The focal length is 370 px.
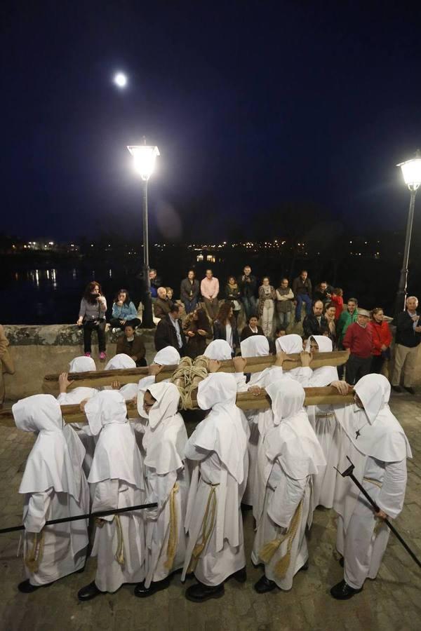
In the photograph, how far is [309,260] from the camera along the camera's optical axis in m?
38.7

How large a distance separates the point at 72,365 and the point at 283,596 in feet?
12.1

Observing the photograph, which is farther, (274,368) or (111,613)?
(274,368)

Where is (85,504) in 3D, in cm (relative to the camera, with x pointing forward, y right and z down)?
(411, -138, 210)

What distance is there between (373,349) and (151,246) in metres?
34.6

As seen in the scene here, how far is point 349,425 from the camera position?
405cm

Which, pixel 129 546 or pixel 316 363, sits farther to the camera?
pixel 316 363

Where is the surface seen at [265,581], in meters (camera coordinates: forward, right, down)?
(3.82, 0.57, 2.74)

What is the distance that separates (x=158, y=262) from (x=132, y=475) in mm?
39977

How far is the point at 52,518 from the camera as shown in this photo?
12.3 feet

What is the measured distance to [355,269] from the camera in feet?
154

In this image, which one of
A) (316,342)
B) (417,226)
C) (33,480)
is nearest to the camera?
(33,480)

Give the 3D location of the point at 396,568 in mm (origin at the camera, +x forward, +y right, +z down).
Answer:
(4027, 2015, 2753)

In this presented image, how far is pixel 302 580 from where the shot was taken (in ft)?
12.8

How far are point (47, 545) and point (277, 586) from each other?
2.40 m

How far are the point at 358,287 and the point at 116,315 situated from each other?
39734 millimetres

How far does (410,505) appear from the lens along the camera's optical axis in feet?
16.4

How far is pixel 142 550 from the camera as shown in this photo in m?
3.87

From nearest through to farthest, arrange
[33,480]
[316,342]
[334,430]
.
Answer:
[33,480], [334,430], [316,342]

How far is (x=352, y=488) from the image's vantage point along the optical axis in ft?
12.6

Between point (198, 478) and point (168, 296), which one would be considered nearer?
point (198, 478)

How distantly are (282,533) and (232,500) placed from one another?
597 millimetres

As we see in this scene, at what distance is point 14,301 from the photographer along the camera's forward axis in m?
43.8
